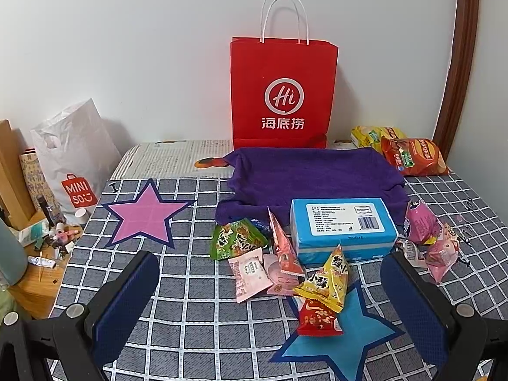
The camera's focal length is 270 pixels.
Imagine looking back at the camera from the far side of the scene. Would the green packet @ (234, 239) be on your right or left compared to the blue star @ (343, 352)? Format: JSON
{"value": "right"}
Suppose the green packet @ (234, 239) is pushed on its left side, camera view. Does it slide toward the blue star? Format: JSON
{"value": "yes"}
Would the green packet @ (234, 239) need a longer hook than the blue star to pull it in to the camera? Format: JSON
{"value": "yes"}
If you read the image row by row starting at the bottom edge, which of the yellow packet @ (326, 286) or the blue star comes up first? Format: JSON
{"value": "the blue star"}
